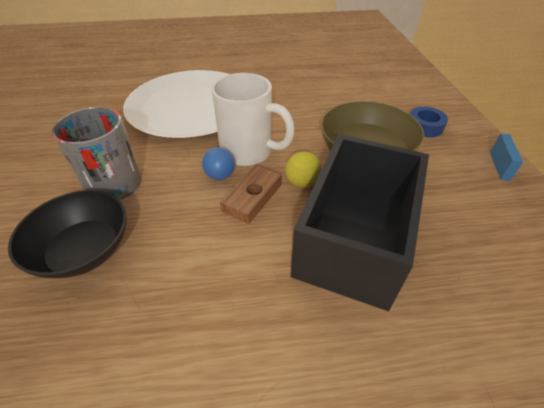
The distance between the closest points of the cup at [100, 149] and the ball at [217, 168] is 0.08 m.
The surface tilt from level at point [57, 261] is 0 deg.
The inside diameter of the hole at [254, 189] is 0.02 m.
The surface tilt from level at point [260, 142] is 89 deg.
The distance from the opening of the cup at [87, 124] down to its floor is 0.08 m.
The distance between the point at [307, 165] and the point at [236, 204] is 0.09 m.
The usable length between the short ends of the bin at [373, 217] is 0.13 m.
